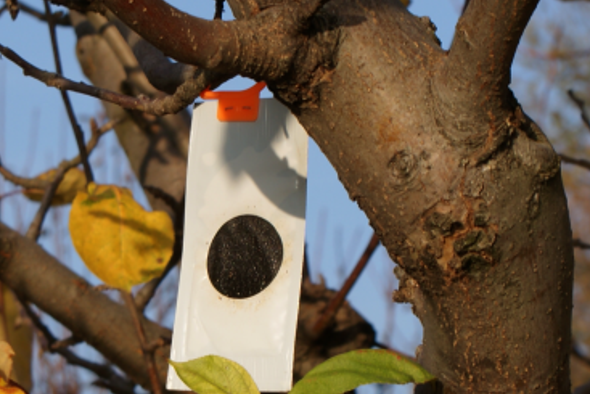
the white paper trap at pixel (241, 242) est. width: 4 centimeters
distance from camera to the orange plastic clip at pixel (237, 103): 42 centimeters
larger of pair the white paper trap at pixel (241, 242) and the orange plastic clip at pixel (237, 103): the white paper trap
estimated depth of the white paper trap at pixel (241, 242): 41 centimeters
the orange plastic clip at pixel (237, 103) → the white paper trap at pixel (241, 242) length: 5 centimeters
